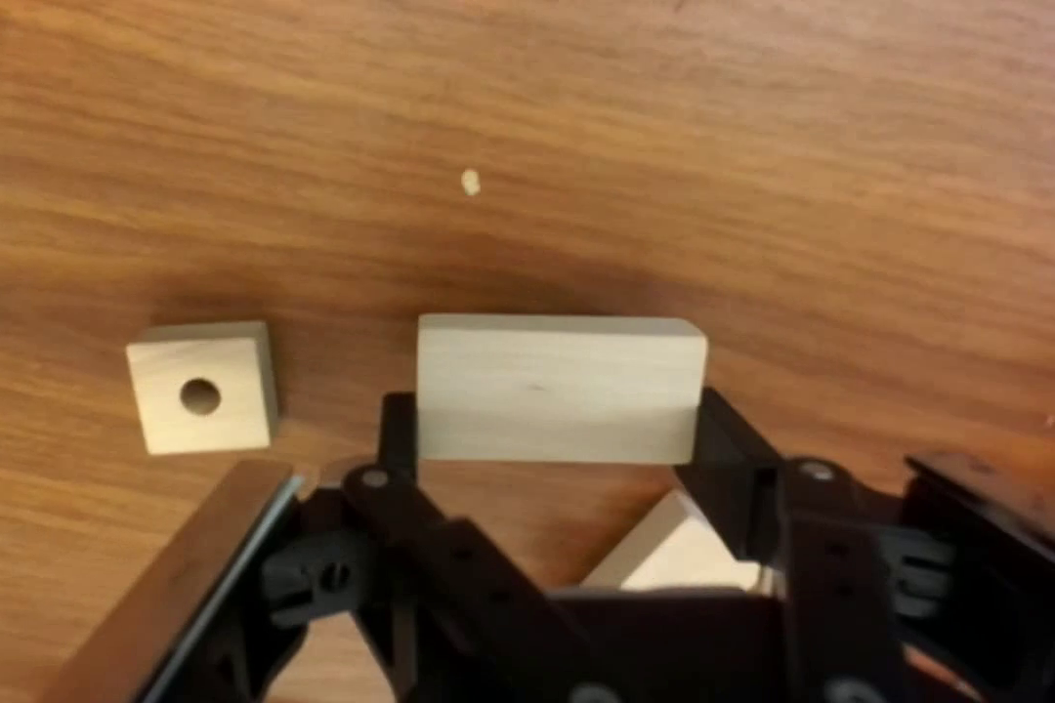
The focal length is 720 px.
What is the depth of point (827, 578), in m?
0.090
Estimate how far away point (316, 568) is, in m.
0.114
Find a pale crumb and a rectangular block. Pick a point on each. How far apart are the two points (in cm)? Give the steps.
Pale crumb: at (470, 179), depth ≈ 16.6 cm
Rectangular block: at (544, 389), depth ≈ 15.4 cm
Difference in the image plane ≈ 5.1 cm
Depth difference = 16.6 − 15.4 = 1.2 cm
Distance = √(difference in the image plane² + depth difference²) = √(5.1² + 1.2²) = 5.2 cm
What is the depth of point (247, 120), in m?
0.161
